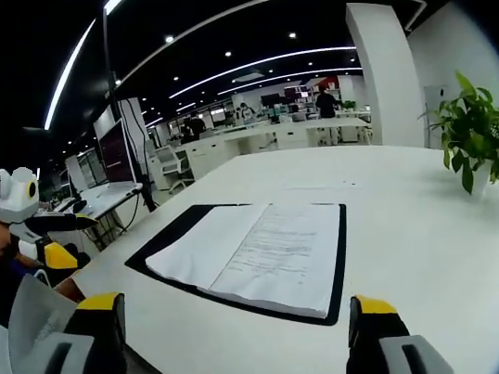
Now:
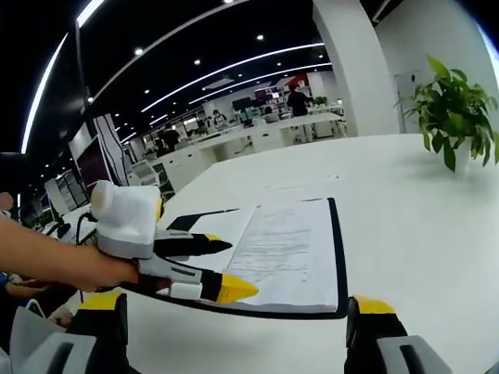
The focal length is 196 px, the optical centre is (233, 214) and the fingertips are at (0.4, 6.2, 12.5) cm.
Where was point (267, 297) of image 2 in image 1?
[263, 294]
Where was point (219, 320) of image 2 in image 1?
[218, 310]
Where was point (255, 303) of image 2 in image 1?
[251, 298]
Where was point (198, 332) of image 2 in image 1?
[197, 320]
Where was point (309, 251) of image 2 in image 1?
[311, 254]
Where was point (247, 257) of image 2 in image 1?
[250, 252]
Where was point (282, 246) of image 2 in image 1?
[286, 246]
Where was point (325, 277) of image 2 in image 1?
[322, 282]
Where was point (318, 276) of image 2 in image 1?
[315, 280]
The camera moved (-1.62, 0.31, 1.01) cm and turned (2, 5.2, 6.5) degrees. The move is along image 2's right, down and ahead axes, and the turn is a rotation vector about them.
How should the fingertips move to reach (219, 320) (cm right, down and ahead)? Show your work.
Match in image 1: (218, 310)
Lens distortion: too large to triangulate
Estimated depth: about 25.4 cm
Right of the camera: about -2.0 cm
Down from the camera: about 15.3 cm
From the fingertips = (right, down, depth) - fingertips = (-2.0, 15.3, 25.4) - (0.4, 6.2, 12.5) = (-2.4, 9.1, 12.9) cm
Would the fingertips close on that exact spot? no
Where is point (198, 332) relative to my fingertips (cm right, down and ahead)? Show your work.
Match in image 1: (197, 320)
Lens distortion: too large to triangulate
Estimated depth: about 24.3 cm
Right of the camera: about -5.0 cm
Down from the camera: about 17.0 cm
From the fingertips = (right, down, depth) - fingertips = (-5.0, 17.0, 24.3) - (0.4, 6.2, 12.5) = (-5.4, 10.8, 11.8) cm
Would the fingertips close on that exact spot? no
